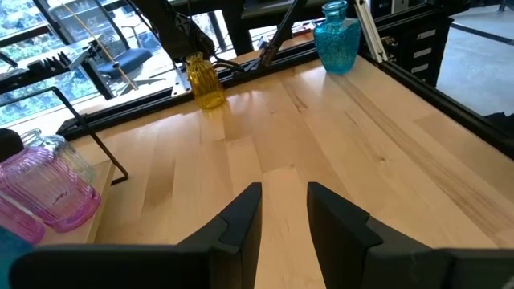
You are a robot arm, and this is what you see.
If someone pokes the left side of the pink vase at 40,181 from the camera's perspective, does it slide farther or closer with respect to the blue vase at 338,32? closer
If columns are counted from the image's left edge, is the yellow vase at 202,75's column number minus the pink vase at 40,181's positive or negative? positive
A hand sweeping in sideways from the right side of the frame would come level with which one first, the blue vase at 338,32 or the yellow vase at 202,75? the blue vase
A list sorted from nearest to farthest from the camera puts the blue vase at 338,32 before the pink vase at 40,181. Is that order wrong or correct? wrong
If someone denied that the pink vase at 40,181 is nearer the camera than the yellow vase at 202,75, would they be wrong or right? wrong
